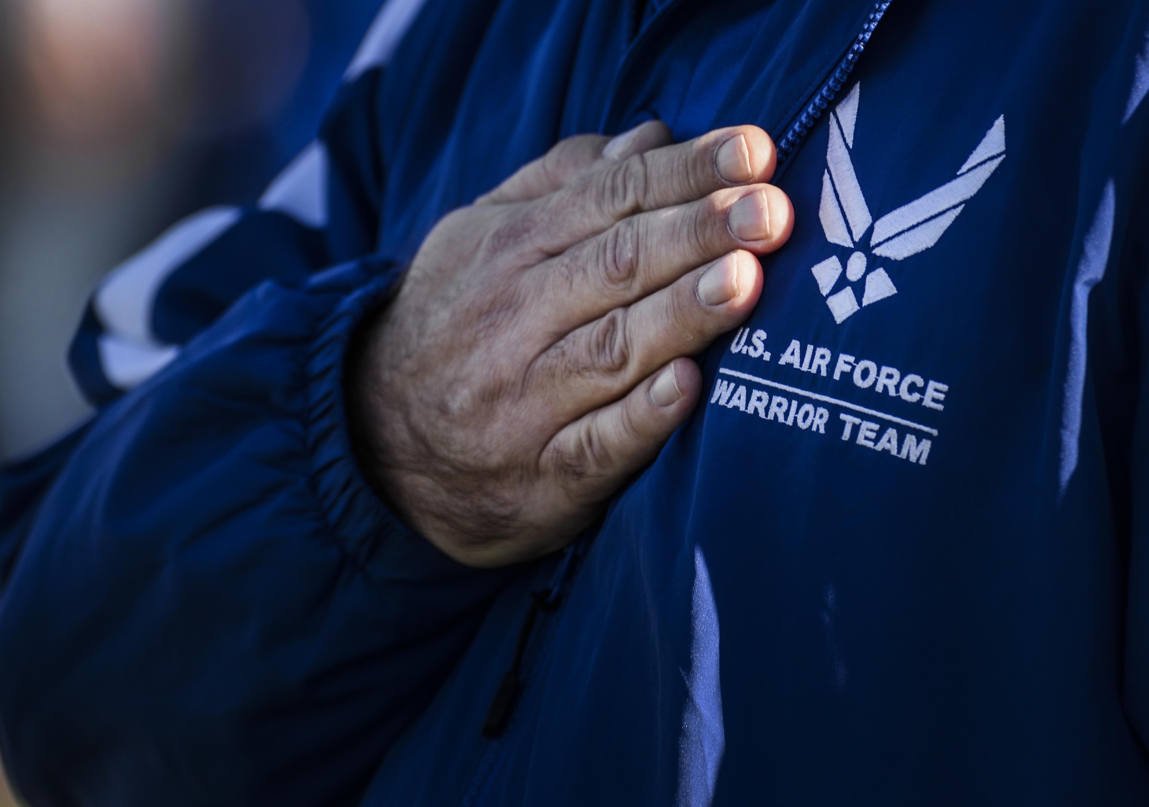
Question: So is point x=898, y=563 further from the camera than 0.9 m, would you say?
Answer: No.

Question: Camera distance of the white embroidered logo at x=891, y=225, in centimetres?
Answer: The white embroidered logo at x=891, y=225 sits about 39.9 cm away.

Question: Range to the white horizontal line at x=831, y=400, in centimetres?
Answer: The camera is 39.8 cm from the white horizontal line at x=831, y=400.

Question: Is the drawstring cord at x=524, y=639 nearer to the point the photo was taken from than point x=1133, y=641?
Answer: No.

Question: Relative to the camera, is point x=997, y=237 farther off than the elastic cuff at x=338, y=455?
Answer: No.

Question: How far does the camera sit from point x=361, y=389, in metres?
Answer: Its depth is about 0.564 m.

